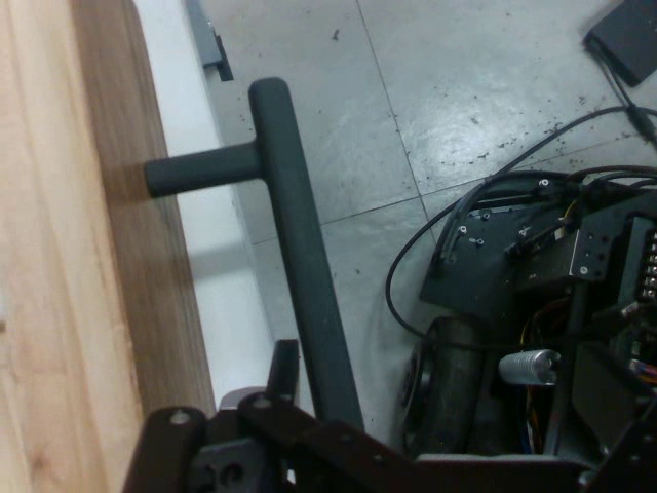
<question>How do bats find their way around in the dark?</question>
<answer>Most bats use echolocation, making high-pitched sounds and listening for the echoes.</answer>
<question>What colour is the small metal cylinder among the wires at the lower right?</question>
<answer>Silver</answer>
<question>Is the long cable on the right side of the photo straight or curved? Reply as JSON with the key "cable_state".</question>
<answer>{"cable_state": "curved"}</answer>
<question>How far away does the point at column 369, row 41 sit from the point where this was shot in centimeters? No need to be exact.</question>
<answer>91</answer>
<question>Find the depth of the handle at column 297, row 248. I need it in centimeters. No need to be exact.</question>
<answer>21</answer>
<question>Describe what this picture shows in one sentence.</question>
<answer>A dark bar-shaped handle sticks out from a wooden surface with a white edge, above a tiled floor where a wheeled machine with exposed wires and cables sits.</answer>
